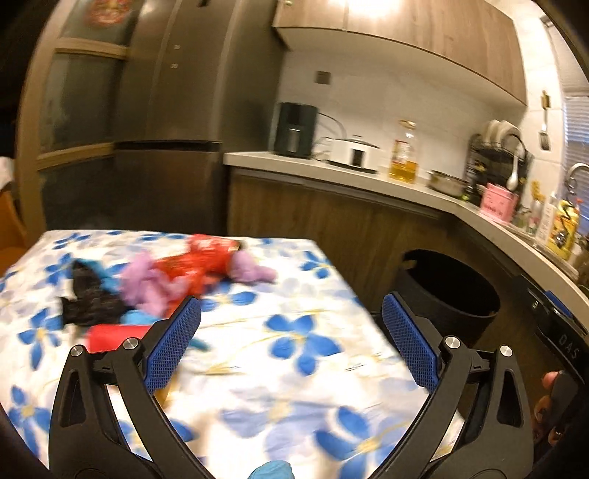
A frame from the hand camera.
Q: How far back from the lens is the scattered trash seen at [172, 279] in cm? A rough figure will do. Answer in a sentence.
A: The depth of the scattered trash seen at [172, 279] is 24 cm.
Q: how far away is the surface at [128, 100] from the camera in this shot
Measure in cm. A rough figure will do. Answer in a sentence.
A: The z-distance from the camera to the surface at [128, 100] is 75 cm.
Q: What's the depth to the flowered desk seen at [294, 353] in cm? A rough figure will do. Answer in a sentence.
A: The estimated depth of the flowered desk seen at [294, 353] from the camera is 24 cm.
Q: is the surface at [356, 69] more distant from the lens than the surface at [196, 119]
A: Yes.
